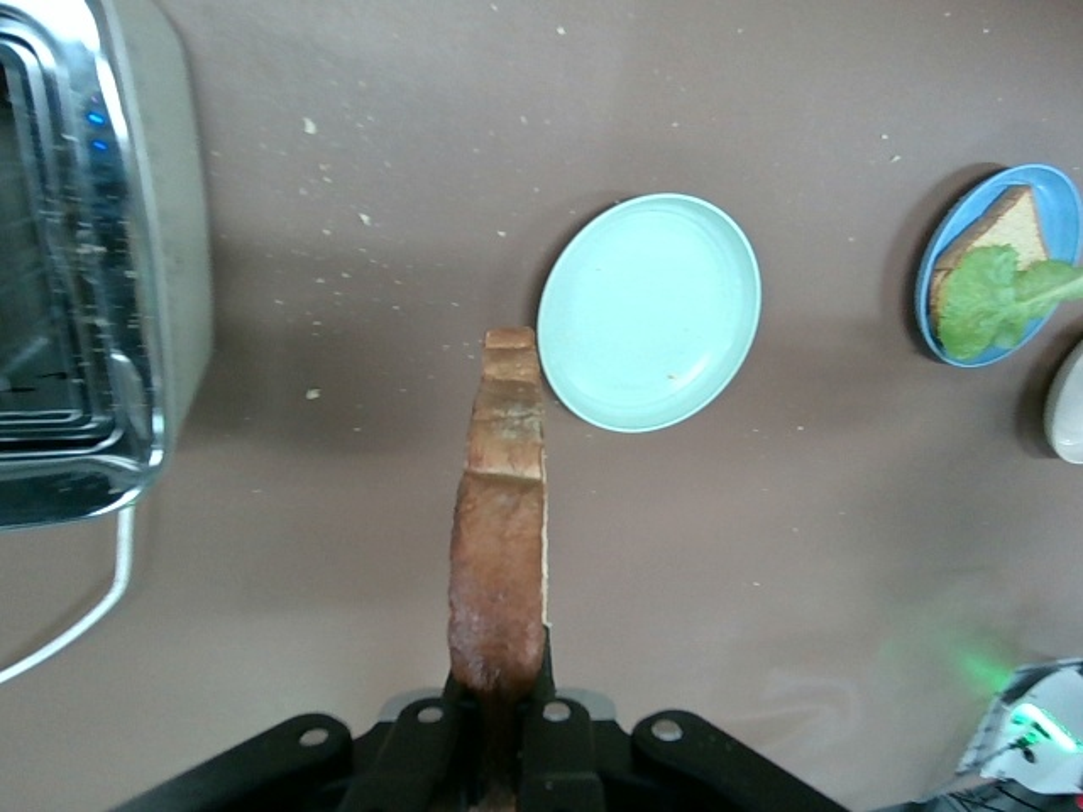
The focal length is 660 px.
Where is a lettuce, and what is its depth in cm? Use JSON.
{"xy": [990, 300], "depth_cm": 61.3}
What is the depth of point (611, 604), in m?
0.67
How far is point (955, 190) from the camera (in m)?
0.60
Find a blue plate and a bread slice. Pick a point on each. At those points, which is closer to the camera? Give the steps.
Blue plate: pixel (648, 317), depth ~ 55.2 cm
Bread slice: pixel (1009, 220), depth ~ 61.0 cm
Depths: 55.2 < 61.0
Closer to the camera: blue plate
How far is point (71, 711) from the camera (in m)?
0.53
